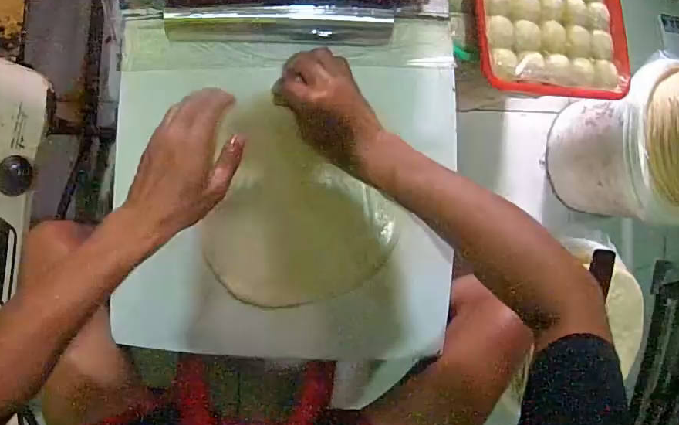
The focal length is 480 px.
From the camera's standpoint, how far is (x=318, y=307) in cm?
52.2

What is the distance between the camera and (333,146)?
1.507ft

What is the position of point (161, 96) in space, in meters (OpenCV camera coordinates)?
(-0.197, -0.128, 0.490)

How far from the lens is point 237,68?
0.507 metres

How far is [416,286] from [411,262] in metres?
0.028

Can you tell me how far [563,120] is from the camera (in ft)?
3.280

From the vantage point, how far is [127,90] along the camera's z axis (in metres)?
0.483

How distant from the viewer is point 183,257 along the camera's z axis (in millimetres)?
512

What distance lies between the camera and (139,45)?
0.479 metres

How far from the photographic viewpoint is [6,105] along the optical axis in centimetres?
42.7

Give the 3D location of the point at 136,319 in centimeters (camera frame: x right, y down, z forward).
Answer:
(-21.7, 12.6, 48.9)

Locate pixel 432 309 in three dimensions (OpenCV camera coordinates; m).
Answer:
(0.112, 0.114, 0.541)

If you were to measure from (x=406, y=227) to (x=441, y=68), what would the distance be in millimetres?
185

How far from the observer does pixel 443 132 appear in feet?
1.781
